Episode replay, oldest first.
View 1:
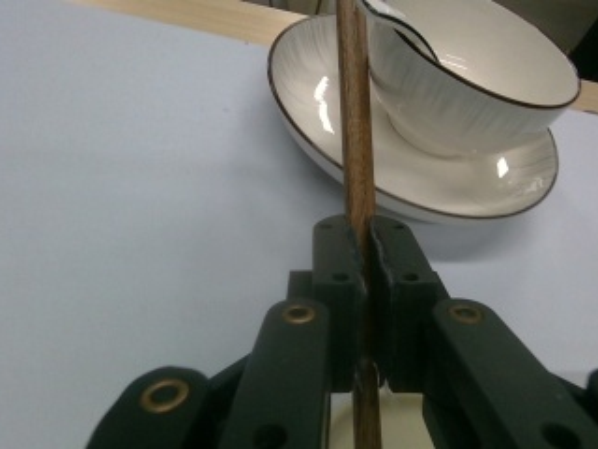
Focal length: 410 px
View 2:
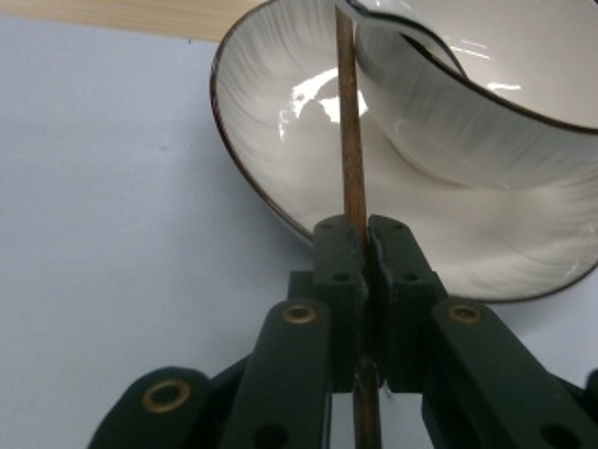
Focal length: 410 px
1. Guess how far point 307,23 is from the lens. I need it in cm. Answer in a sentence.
Its depth is about 20.7 cm.
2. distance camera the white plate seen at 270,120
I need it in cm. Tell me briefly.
Maybe 18.2 cm.
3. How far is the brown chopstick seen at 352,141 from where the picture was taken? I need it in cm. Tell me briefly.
Close to 11.9 cm.
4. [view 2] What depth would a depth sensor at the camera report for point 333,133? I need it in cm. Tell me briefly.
Around 18.7 cm.
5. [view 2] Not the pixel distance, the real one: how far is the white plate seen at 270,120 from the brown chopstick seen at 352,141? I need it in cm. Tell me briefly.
~7.3 cm
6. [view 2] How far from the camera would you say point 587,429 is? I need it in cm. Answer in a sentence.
I'd estimate 4.5 cm.
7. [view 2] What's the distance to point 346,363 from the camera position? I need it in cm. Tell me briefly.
Maybe 7.6 cm.
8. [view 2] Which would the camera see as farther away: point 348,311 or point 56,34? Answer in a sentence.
Point 56,34 is deeper.
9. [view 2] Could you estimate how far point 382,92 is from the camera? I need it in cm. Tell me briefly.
Depth: 14.0 cm.
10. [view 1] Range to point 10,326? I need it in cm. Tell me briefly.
Somewhere near 14.7 cm.
